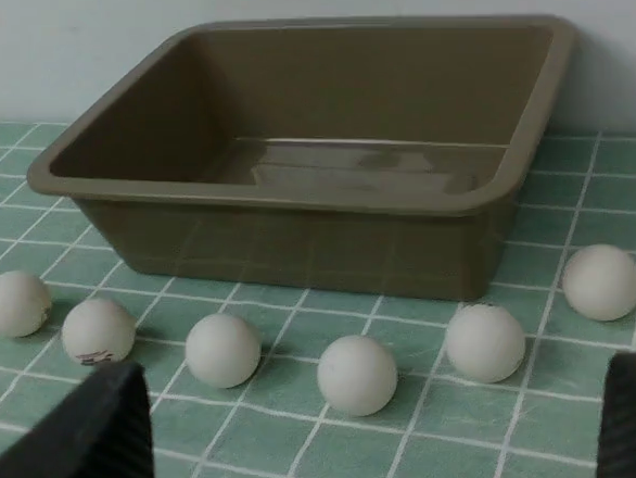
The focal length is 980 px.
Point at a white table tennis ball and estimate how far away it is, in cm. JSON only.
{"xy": [355, 362], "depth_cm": 48.3}
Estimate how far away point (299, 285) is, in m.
0.593
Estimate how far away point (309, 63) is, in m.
0.713
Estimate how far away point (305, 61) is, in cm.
71.3
